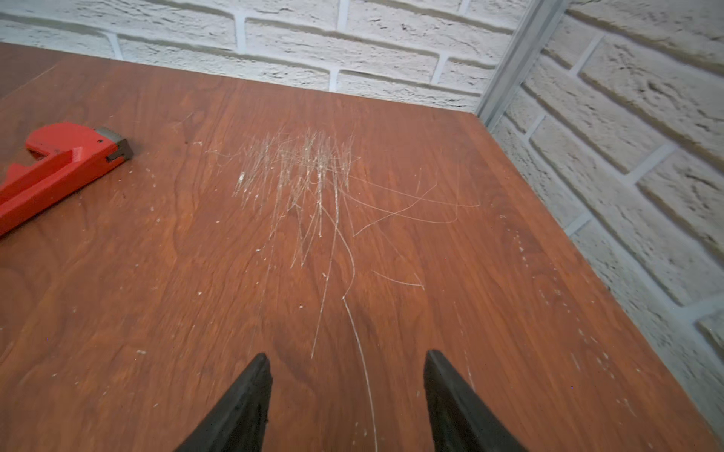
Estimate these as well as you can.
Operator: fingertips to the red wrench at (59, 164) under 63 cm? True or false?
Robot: True
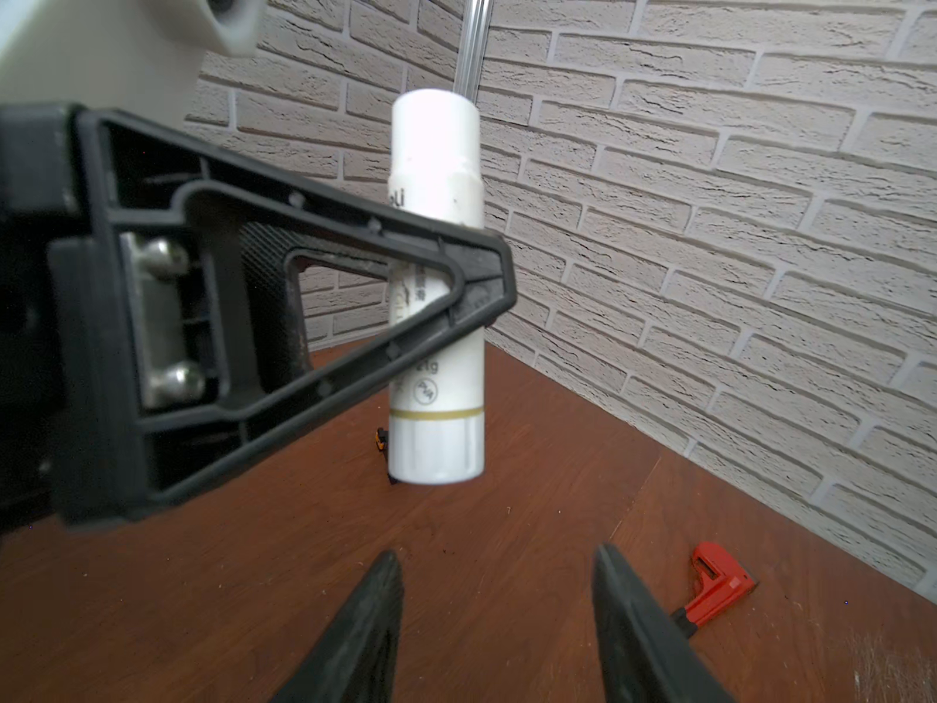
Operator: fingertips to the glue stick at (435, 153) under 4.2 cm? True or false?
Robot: False
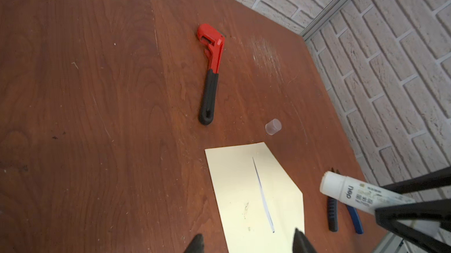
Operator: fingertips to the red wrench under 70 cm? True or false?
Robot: True
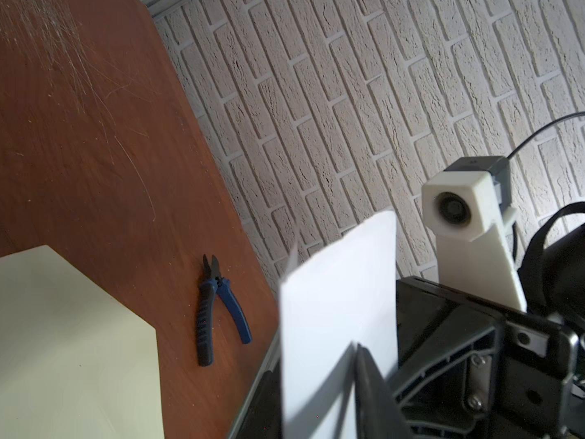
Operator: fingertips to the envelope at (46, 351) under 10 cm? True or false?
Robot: False
